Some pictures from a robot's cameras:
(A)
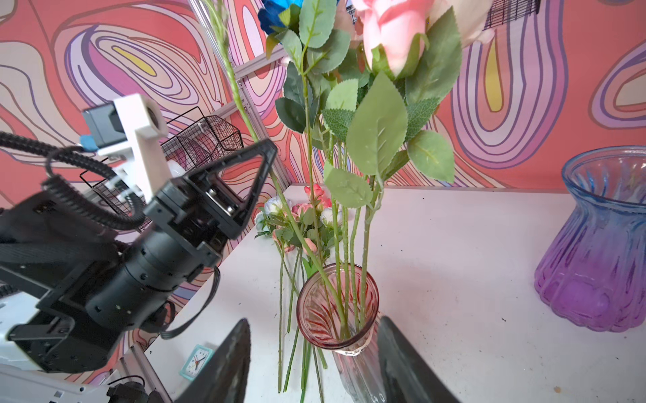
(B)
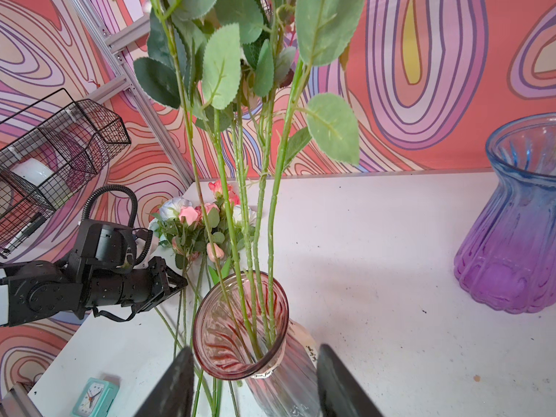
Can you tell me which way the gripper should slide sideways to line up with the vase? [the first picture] Right.
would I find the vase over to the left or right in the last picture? Right.
